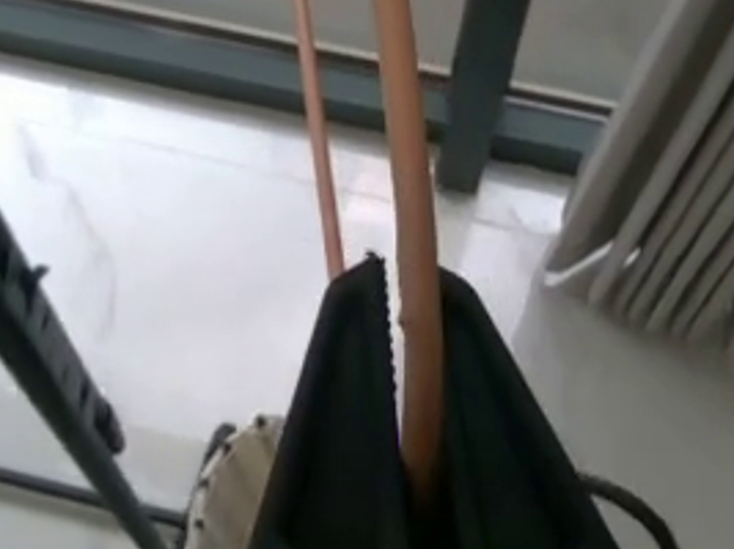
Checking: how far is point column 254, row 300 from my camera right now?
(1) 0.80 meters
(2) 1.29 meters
(2)

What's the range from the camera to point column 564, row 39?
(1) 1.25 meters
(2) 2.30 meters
(1)

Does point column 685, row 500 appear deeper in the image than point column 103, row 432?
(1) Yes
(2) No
(1)

